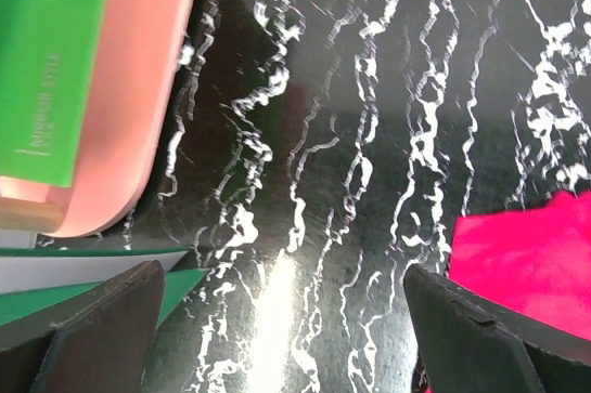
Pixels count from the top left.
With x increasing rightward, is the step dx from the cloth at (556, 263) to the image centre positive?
no
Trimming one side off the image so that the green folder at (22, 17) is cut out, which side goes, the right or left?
left
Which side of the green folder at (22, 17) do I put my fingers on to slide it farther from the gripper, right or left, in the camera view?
right
